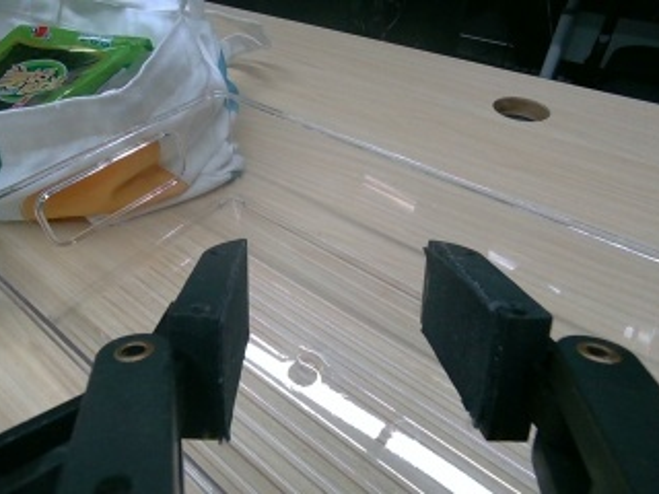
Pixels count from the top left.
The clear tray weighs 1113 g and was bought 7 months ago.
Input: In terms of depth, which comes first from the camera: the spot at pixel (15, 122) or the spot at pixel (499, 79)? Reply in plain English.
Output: That would be the spot at pixel (15, 122).
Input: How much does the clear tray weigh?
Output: The clear tray weighs 1113 g.
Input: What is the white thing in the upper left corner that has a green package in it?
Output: A white bag
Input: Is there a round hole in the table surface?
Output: Yes, there is.
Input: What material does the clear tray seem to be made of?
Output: Plastic
